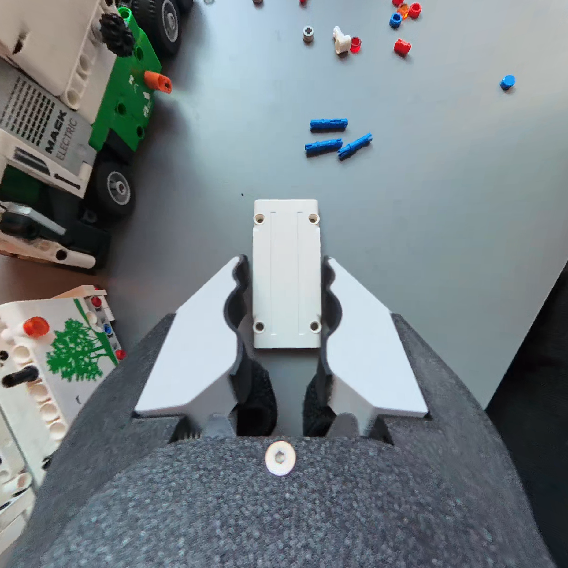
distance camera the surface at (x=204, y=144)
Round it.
16 cm
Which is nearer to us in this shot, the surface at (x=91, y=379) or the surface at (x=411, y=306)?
The surface at (x=91, y=379)
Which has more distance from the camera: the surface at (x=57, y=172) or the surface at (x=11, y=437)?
The surface at (x=11, y=437)
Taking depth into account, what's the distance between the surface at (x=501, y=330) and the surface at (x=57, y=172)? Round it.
24 cm
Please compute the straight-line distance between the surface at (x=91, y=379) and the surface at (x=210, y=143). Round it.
15 cm
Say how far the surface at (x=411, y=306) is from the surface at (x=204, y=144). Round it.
17 cm
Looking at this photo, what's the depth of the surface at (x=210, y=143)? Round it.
16 cm
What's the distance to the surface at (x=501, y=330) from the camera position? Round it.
15 cm
